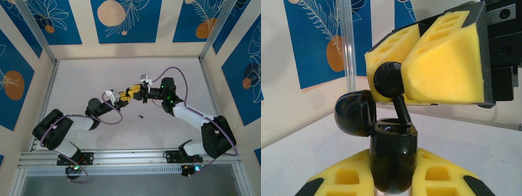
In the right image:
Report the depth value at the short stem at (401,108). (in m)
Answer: about 0.075 metres
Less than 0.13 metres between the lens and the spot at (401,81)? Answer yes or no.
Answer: yes
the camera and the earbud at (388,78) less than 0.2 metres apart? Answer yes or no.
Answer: yes
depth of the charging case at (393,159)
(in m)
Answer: about 0.064 metres
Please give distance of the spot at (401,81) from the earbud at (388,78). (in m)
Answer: about 0.005 metres
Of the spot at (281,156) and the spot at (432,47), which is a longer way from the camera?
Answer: the spot at (281,156)
